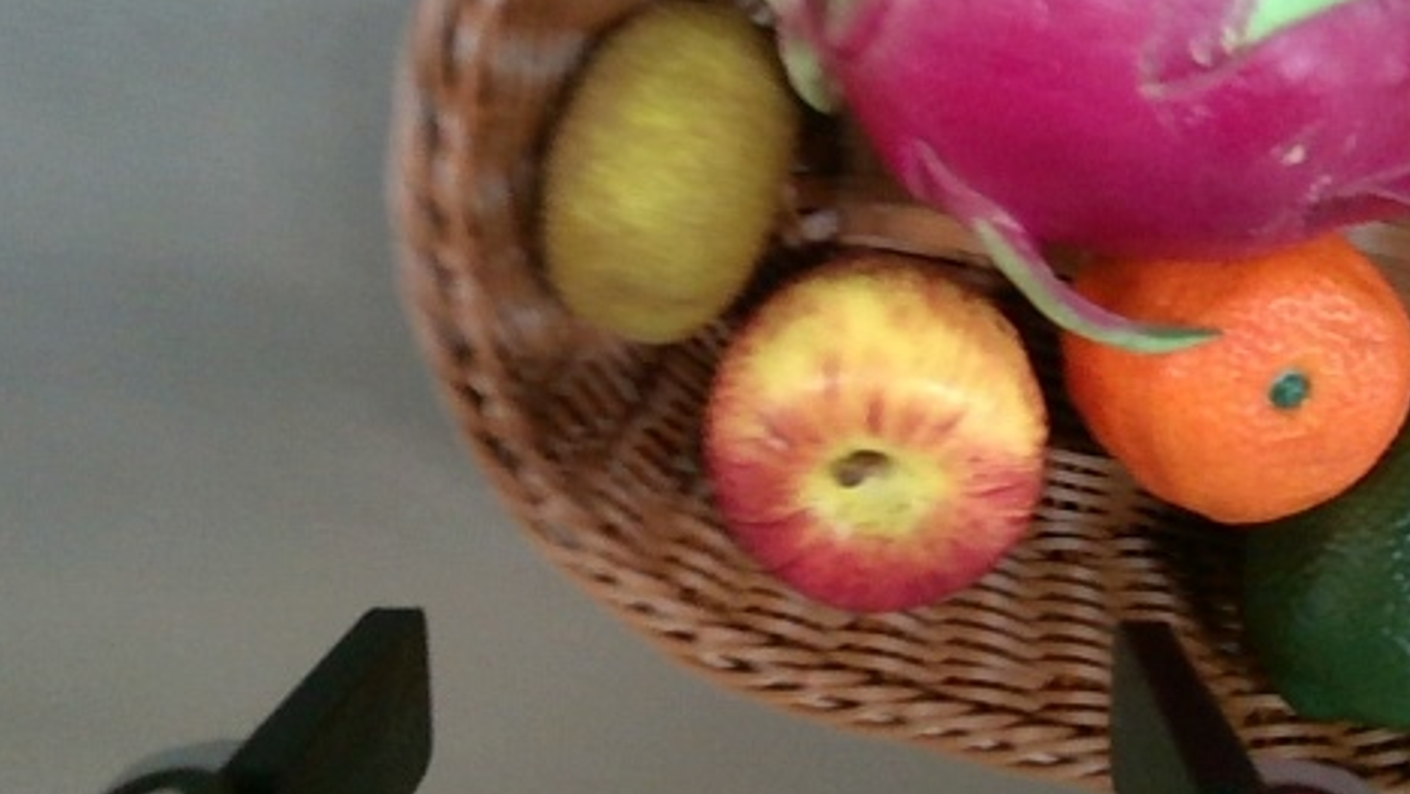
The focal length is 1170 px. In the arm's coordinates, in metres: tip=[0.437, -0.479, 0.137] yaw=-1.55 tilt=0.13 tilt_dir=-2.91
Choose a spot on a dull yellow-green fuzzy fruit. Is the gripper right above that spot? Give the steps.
Dull yellow-green fuzzy fruit: at (671, 149)
Where the gripper would land: (783, 493)
Gap right in the image ≈ -0.018 m
Gap up in the image ≈ 0.068 m
Image right, in the arm's axes = (cos(yaw), sin(yaw)) = (cos(-1.55), sin(-1.55)) = (0.021, -1.000)
Image up, in the arm's axes = (-sin(yaw), cos(yaw)) = (1.000, 0.021)
Move = gap right × image right + gap up × image up = -0.018 × (0.021, -1.000) + 0.068 × (1.000, 0.021) = (0.068, 0.019) m
Target = tip + move = (0.437, -0.479) + (0.068, 0.019) = (0.505, -0.460) m
Length of the move = √(0.068² + 0.019²) = 0.071 m
Lined up (within 0.02 m)? 0.071 ≥ 0.02, so no
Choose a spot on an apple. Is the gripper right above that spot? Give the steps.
Apple: at (874, 421)
Where the gripper would land: (783, 493)
Gap right in the image ≈ 0.018 m
Gap up in the image ≈ 0.016 m
Image right, in the arm's axes = (cos(yaw), sin(yaw)) = (cos(-1.55), sin(-1.55)) = (0.021, -1.000)
Image up, in the arm's axes = (-sin(yaw), cos(yaw)) = (1.000, 0.021)
Move = gap right × image right + gap up × image up = 0.018 × (0.021, -1.000) + 0.016 × (1.000, 0.021) = (0.016, -0.018) m
Target = tip + move = (0.437, -0.479) + (0.016, -0.018) = (0.453, -0.497) m
Length of the move = √(0.016² + (-0.018)²) = 0.024 m
Lined up (within 0.02 m)? 0.024 ≥ 0.02, so no
